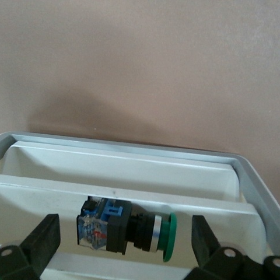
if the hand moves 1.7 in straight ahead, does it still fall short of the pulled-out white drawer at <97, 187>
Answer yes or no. no
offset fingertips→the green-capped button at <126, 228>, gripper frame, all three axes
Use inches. 0.0 in right / 0.1 in down / 0.1 in forward
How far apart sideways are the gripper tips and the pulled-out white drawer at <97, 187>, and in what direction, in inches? 1.0 in left
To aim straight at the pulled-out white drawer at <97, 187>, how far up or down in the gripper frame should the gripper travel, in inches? 0.8 in up
